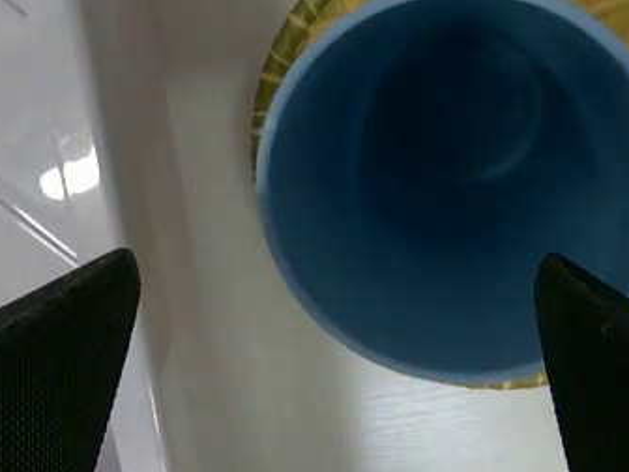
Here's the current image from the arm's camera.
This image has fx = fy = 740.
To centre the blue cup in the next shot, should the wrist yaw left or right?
Right
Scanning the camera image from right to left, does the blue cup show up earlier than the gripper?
Yes
